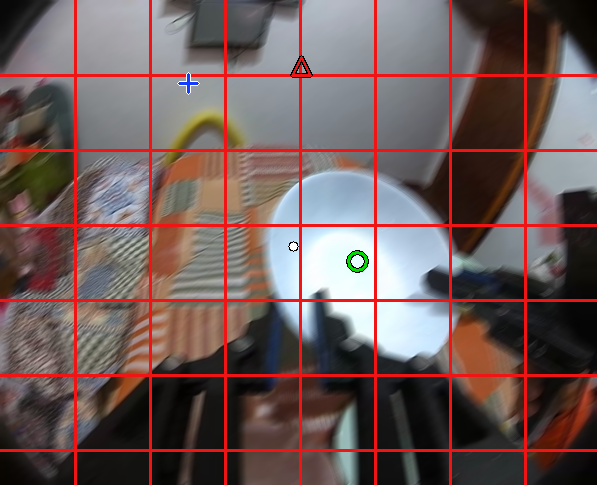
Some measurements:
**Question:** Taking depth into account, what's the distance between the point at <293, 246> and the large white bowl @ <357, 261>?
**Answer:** 57 mm

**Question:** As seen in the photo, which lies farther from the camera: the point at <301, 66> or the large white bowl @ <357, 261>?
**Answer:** The point at <301, 66>

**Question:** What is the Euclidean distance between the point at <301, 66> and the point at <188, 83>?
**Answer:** 659 mm

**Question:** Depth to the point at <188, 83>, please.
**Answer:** 931 mm

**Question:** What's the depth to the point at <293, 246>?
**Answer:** 154 mm

